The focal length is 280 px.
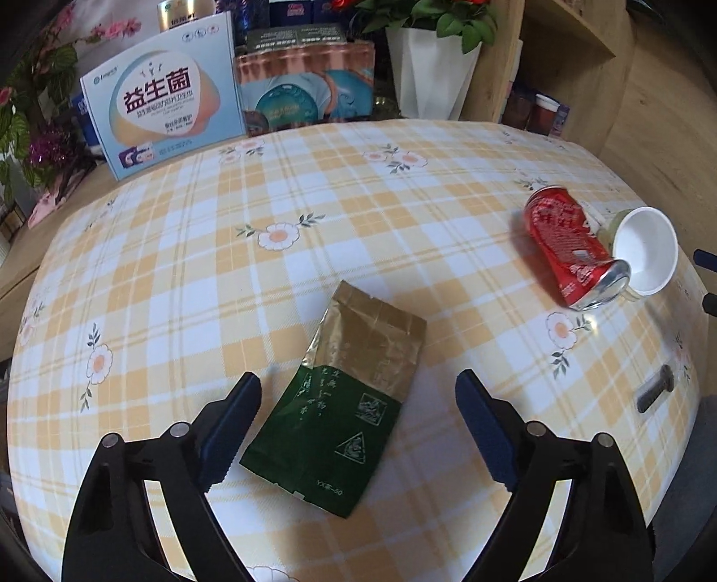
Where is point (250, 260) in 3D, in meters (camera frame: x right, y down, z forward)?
(-0.074, -0.026, 0.181)

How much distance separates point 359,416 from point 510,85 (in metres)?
0.641

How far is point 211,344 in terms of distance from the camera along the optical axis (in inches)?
5.66

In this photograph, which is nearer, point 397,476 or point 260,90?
point 397,476

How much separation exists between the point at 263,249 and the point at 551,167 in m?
0.443

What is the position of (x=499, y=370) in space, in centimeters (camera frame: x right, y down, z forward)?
(8.3, 4.2, 14.1)

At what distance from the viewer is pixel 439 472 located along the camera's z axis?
0.361 ft

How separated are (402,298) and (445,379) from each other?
0.056 m

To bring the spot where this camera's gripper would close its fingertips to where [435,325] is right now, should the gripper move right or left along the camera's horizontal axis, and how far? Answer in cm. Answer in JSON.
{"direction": "right", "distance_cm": 4.7}

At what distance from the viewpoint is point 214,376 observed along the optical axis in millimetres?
133

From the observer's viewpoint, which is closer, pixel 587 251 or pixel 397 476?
pixel 397 476

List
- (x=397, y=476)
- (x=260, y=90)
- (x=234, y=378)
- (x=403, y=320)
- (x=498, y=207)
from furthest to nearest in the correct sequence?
(x=260, y=90), (x=498, y=207), (x=403, y=320), (x=234, y=378), (x=397, y=476)

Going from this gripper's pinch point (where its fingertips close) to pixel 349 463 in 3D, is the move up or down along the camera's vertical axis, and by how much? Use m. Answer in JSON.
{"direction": "down", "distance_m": 0.037}

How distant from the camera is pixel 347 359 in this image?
12.5cm

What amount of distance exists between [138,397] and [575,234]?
335 millimetres

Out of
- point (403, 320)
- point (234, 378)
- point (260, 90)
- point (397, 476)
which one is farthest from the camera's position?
point (260, 90)

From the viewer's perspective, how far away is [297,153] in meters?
0.275

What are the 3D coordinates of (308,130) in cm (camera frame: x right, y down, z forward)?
(-6.4, -22.4, 31.9)

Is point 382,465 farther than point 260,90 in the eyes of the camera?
No

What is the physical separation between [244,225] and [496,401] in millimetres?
206

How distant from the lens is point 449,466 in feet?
0.366

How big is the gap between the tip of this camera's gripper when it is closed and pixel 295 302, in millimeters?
58

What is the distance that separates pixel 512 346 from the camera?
15.0cm

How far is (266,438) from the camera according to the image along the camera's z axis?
105mm

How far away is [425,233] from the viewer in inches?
7.98

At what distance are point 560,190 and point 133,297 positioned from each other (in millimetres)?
350

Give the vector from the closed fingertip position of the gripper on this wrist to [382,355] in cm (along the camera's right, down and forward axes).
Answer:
(1.3, -0.6, 0.4)
